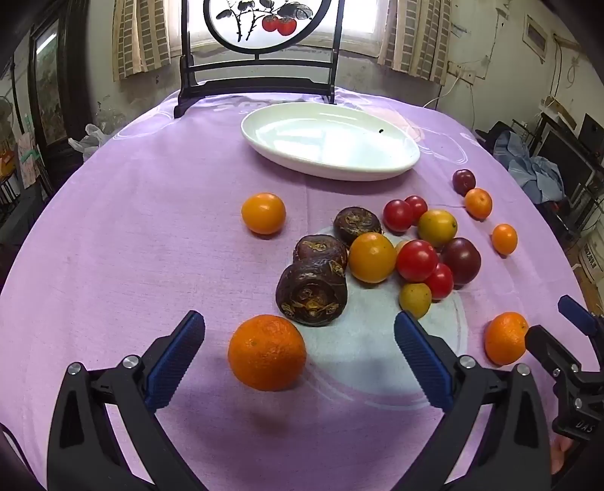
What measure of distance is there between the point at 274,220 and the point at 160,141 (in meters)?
0.287

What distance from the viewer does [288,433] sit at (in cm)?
10.4

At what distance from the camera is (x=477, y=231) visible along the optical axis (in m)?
0.229

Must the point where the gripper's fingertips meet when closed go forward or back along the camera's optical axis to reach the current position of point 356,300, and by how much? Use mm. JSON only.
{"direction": "forward", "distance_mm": 34}

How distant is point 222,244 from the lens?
7.46 inches

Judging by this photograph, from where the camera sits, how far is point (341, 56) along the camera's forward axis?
79.3 cm

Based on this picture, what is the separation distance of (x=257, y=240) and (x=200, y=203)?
8.0cm

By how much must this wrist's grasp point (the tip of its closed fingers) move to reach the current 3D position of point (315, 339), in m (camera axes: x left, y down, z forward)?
(-0.011, 0.025, 0.014)

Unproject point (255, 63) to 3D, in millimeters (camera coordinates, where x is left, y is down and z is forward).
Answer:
(94, -407, 383)

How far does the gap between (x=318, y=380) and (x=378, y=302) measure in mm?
73

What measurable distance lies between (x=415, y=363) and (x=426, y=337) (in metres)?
0.013

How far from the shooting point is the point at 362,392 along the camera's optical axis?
121 mm

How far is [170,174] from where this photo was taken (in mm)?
249

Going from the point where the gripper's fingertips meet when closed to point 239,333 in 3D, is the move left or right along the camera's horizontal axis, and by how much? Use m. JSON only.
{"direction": "left", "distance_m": 0.032}

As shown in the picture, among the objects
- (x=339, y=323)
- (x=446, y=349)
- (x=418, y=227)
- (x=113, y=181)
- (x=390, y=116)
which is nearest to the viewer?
(x=446, y=349)

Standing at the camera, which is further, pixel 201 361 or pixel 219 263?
pixel 219 263

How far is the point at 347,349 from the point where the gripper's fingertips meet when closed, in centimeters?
4.6

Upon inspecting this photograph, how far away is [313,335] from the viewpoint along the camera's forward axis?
0.146 metres

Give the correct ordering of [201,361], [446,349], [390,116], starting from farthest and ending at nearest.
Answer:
[390,116] → [201,361] → [446,349]

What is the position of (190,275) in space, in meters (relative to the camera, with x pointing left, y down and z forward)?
(0.084, 0.021, 0.167)

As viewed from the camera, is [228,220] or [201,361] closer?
[201,361]

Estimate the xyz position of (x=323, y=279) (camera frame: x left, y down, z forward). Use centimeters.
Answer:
(-1.4, 1.8, 13.3)

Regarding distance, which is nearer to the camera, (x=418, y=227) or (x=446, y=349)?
(x=446, y=349)

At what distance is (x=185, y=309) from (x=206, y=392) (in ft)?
0.201

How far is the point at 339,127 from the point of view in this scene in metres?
0.358

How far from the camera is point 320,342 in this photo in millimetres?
143

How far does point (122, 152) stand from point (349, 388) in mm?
441
